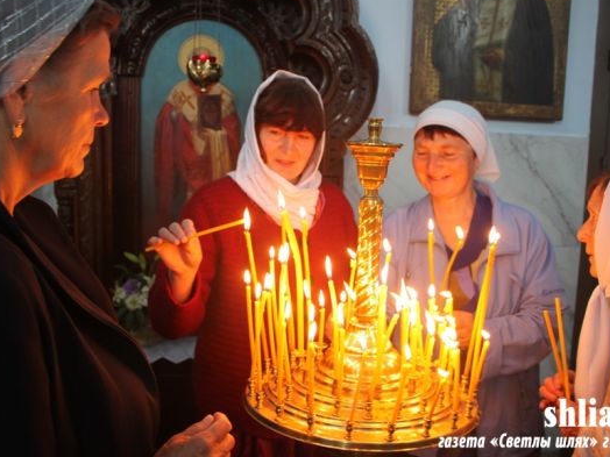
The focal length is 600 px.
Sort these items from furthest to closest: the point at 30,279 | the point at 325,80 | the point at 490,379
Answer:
the point at 325,80, the point at 490,379, the point at 30,279

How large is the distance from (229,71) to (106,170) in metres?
0.82

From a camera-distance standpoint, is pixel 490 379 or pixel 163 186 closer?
pixel 490 379

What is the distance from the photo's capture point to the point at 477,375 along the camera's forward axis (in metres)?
1.26

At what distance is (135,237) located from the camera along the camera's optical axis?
126 inches

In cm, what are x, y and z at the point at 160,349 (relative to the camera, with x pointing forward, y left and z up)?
(302, 73, -61)

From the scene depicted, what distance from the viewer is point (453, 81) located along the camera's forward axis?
336cm

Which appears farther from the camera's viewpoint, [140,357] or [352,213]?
[352,213]

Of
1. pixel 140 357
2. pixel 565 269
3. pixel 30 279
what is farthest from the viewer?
pixel 565 269

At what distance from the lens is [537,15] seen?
11.2ft

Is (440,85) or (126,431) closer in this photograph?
(126,431)

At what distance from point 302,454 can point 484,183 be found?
4.19ft

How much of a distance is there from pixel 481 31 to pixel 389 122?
2.34 ft

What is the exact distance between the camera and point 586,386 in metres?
1.71

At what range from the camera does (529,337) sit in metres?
2.13

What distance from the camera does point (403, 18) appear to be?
3.34m

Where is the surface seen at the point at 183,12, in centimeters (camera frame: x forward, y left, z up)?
(309, 62, 111)

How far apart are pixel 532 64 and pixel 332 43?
4.08 ft

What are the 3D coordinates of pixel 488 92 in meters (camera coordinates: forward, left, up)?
(3.40, -1.04, 0.77)

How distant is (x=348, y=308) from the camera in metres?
1.41

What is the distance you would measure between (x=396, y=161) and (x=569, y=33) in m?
1.29

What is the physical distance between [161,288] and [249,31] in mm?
1690

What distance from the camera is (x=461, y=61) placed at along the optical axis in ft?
11.0
